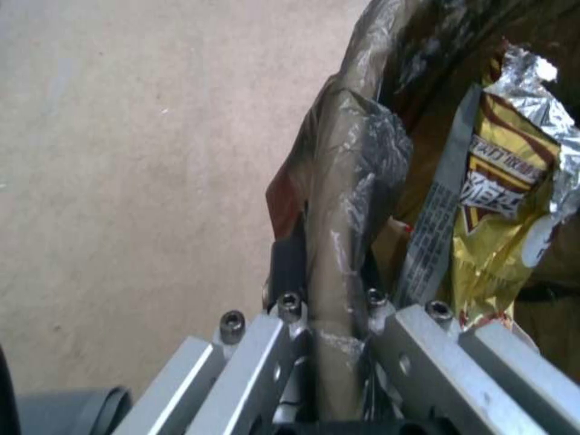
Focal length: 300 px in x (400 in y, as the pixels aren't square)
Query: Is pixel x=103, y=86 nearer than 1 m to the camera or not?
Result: Yes
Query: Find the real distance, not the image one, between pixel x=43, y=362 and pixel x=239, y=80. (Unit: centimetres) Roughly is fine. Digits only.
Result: 63
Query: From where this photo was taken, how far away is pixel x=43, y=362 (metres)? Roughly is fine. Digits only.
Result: 0.43
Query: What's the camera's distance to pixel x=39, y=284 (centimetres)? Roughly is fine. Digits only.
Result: 50
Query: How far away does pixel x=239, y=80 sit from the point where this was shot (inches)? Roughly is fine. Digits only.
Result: 32
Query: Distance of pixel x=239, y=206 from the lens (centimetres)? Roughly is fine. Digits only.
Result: 60
